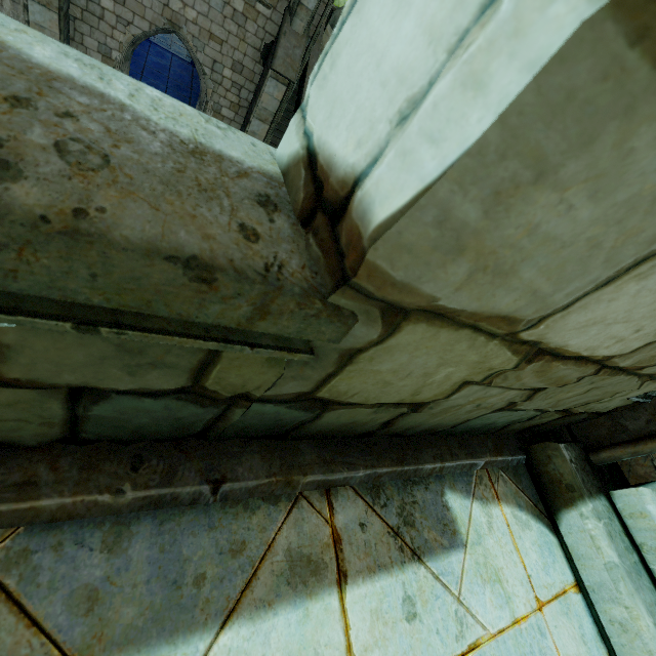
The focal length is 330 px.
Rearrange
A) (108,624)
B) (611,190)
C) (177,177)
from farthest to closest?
(108,624) → (177,177) → (611,190)

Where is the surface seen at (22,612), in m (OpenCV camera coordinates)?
(-0.66, 0.61, 0.71)

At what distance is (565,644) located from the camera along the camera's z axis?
4.80 feet

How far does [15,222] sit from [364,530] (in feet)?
4.34

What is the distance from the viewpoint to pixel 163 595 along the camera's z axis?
0.84 m

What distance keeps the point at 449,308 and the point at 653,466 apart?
8.25ft

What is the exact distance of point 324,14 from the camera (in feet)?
36.5

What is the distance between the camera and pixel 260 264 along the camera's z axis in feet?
1.65

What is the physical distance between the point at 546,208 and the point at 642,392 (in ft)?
5.72

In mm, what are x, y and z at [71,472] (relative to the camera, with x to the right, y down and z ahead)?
(-652, 366, 833)

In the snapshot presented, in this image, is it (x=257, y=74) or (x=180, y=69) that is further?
(x=180, y=69)

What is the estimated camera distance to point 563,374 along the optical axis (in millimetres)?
1058

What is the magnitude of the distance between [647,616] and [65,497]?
7.79 ft

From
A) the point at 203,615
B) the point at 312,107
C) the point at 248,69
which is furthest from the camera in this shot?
the point at 248,69

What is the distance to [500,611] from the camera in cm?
137

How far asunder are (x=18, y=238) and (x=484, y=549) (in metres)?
1.90

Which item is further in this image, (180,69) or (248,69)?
(180,69)

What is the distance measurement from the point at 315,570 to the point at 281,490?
266mm

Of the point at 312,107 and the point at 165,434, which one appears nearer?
the point at 312,107

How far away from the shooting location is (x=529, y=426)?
1951 millimetres

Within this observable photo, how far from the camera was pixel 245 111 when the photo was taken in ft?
44.1

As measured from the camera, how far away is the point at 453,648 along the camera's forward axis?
118cm

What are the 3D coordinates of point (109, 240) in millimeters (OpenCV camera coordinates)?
(-256, -102, 383)
